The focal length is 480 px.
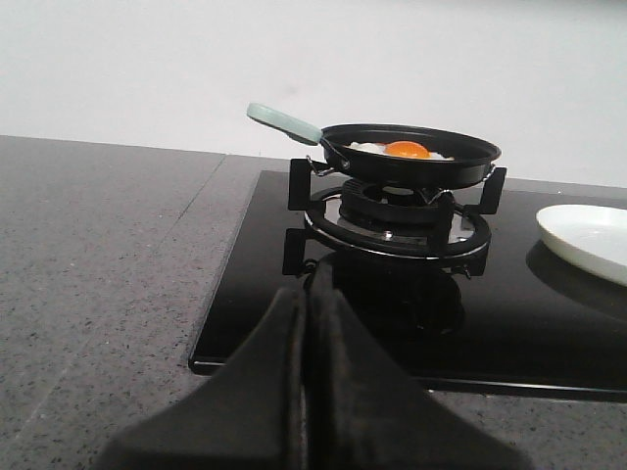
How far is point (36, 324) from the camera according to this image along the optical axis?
27.9cm

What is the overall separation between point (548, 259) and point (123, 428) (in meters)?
0.362

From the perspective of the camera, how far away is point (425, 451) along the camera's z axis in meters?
0.056

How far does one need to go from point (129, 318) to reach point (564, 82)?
0.675m

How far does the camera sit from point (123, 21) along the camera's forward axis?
2.160 ft

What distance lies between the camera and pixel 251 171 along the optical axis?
2.113 feet

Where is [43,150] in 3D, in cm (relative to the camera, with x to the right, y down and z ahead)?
(-36.7, -8.5, 65.7)

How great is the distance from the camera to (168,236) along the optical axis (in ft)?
1.367

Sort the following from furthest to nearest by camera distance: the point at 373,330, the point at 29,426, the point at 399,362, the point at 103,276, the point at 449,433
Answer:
1. the point at 103,276
2. the point at 373,330
3. the point at 399,362
4. the point at 29,426
5. the point at 449,433

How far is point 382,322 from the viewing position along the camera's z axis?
30.4 centimetres

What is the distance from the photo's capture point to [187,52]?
0.674 meters

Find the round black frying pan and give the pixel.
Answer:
(411,156)

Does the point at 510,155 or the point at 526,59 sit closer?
the point at 526,59

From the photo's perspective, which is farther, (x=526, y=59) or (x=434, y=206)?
(x=526, y=59)

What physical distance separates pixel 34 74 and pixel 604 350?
0.741 meters

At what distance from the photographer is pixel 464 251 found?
0.411 m

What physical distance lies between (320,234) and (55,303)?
0.213m

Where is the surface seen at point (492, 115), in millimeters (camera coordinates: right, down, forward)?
(263, -145, 715)
